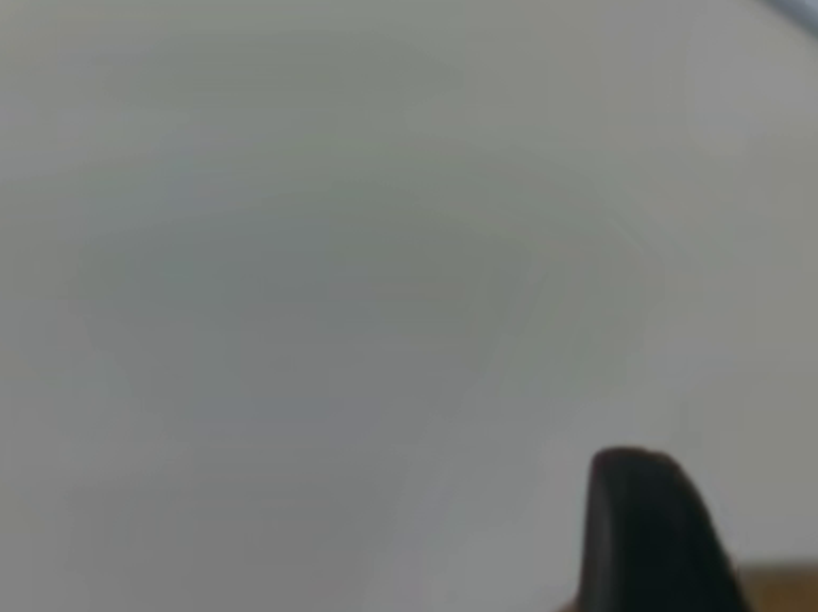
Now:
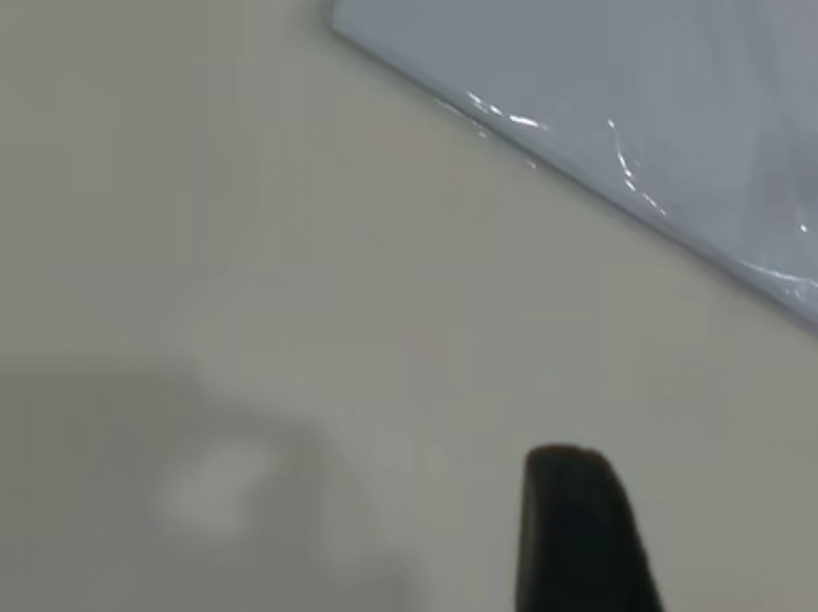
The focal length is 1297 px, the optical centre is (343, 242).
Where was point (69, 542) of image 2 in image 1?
[272, 105]
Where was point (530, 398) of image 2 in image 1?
[627, 83]
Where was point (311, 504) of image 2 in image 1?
[448, 118]
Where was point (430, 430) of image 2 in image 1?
[546, 89]
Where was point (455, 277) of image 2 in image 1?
out of view
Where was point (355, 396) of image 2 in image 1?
[494, 57]
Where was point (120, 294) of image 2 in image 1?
out of view
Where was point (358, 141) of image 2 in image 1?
out of view
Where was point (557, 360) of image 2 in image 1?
[653, 62]
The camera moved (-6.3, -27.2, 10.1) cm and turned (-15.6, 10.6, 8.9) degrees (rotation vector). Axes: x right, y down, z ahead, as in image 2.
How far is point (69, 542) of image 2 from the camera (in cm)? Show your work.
In image 1: (272, 105)
Lens distortion: small
Corrected for the turn = (272, 105) rotated by (15.6, -10.6, -8.9) degrees = (-40, -248)
Disparity in y = -248 - 542 = -790 px
Pixels from centre = -248 - 242 = -490 px
Depth = (focal length * move down - pixels from centre * move ahead) / disparity = (1297 * (-27.2) - (-490) * 10.1) / (-790) = (-35278.4 - (-4949)) / (-790) = -30329.4 / (-790) = 38.4 cm
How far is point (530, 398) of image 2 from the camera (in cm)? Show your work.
In image 1: (627, 83)
Lens distortion: small
Corrected for the turn = (627, 83) rotated by (15.6, -10.6, -8.9) degrees = (336, -316)
Disparity in y = -316 - 398 = -714 px
Pixels from centre = -316 - 242 = -558 px
Depth = (focal length * move down - pixels from centre * move ahead) / disparity = (1297 * (-27.2) - (-558) * 10.1) / (-714) = (-35278.4 - (-5635.8)) / (-714) = -29642.6 / (-714) = 41.5 cm
